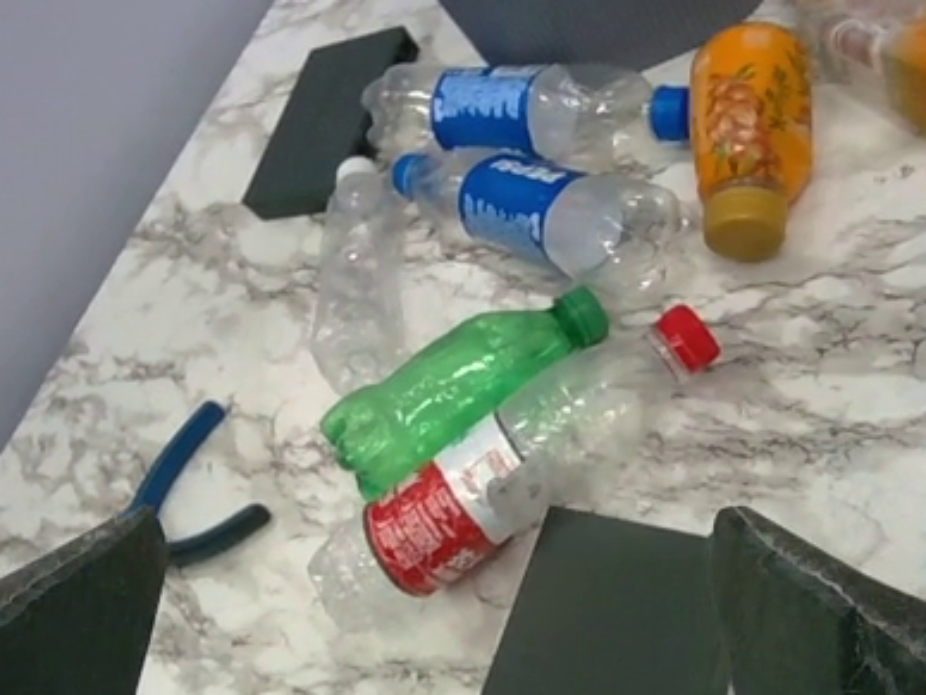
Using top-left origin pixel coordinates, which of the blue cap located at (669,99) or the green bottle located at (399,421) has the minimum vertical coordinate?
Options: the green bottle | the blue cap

the blue cap

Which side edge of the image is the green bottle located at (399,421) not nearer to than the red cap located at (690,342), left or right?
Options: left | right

right

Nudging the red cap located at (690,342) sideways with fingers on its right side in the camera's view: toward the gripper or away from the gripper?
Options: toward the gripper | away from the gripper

toward the gripper

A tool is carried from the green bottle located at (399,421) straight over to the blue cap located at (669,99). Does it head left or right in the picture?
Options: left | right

right

